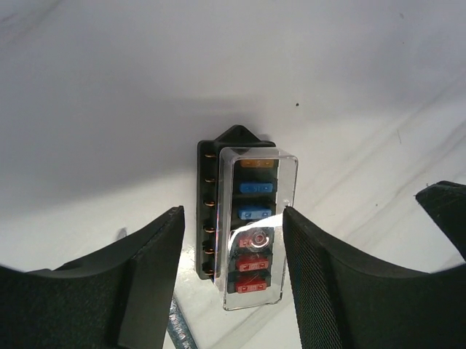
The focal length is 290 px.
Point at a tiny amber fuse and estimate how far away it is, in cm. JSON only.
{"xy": [248, 163], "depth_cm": 16.1}
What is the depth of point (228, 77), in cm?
18.1
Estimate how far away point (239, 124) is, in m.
0.189
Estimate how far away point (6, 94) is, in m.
0.146
